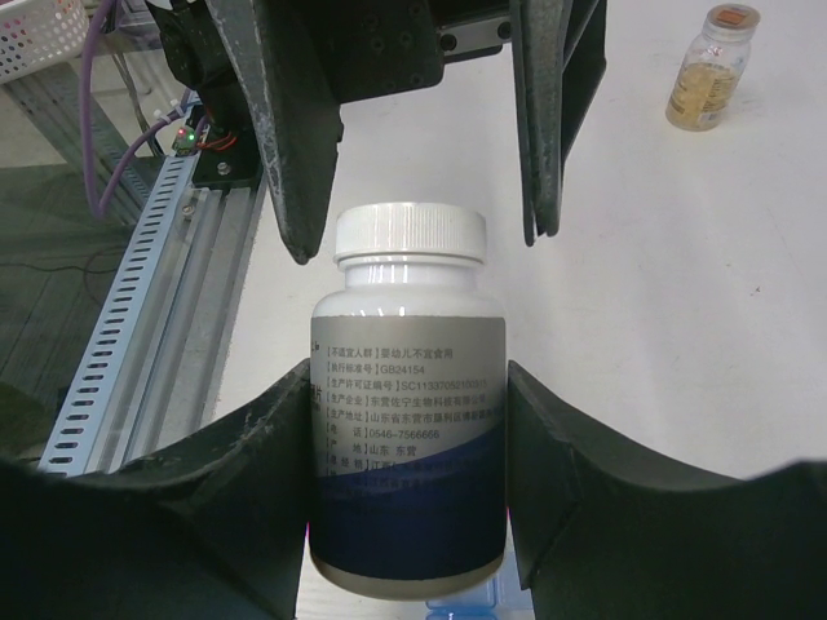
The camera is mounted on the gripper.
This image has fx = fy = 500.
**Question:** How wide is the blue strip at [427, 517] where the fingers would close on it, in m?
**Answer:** 0.025 metres

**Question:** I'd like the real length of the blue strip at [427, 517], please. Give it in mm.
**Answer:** 46 millimetres

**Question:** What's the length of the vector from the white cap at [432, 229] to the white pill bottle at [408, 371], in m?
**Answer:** 0.032 metres

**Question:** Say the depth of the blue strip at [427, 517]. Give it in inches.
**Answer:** 4.1 inches

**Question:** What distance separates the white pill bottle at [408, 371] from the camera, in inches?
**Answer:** 4.2 inches

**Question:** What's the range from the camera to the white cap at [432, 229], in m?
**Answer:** 0.112 metres

